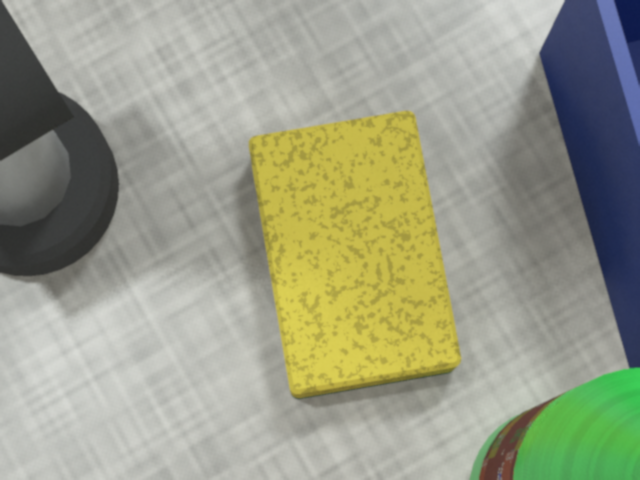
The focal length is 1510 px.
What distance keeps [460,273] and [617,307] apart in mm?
70

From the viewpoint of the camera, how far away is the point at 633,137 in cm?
57.0

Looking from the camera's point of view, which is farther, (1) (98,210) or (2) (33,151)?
(1) (98,210)

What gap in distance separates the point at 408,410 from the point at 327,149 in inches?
4.74

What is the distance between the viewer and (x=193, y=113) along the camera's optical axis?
2.264ft

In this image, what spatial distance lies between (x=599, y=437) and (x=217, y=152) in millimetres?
287

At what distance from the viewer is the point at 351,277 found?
64.4 cm

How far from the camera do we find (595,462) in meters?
0.45

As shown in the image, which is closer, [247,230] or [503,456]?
[503,456]

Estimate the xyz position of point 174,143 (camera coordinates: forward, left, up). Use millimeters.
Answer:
(688, 66, 44)

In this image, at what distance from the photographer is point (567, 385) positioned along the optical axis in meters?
0.67

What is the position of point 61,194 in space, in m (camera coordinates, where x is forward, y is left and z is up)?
(0.642, 0.110, 0.019)

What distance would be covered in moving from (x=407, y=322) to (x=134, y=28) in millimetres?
189

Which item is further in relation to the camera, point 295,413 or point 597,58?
point 295,413

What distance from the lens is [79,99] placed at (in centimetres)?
69.1

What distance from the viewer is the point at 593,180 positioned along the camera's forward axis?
0.65 meters

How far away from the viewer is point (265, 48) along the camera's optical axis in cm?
69.6
